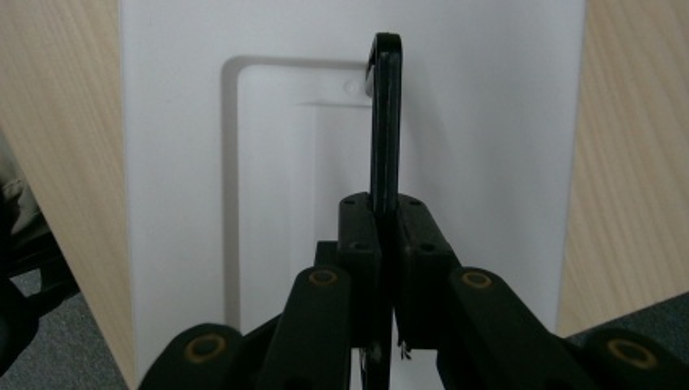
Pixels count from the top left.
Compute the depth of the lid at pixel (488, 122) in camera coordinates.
20.2 centimeters
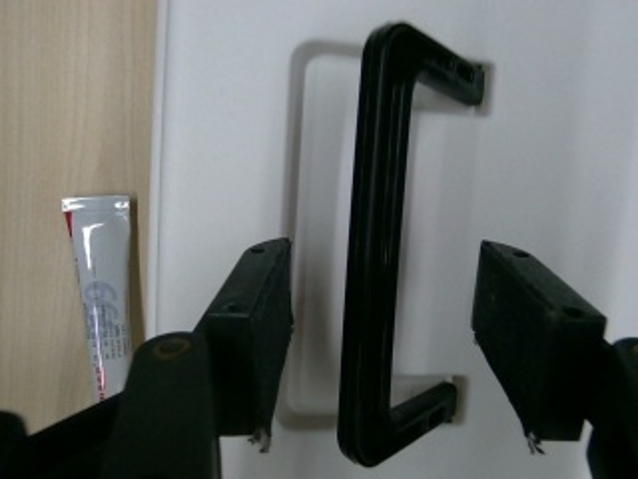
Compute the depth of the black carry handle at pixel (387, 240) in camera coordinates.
9.0 centimeters
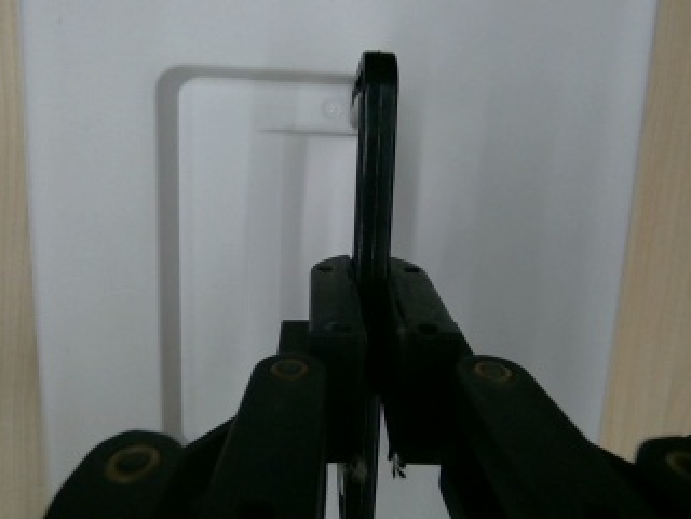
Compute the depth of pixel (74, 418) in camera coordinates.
27.3 centimeters
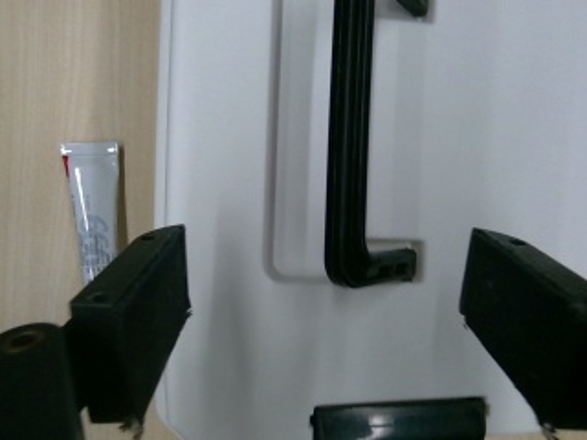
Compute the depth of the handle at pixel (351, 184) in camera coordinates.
12.7 centimeters
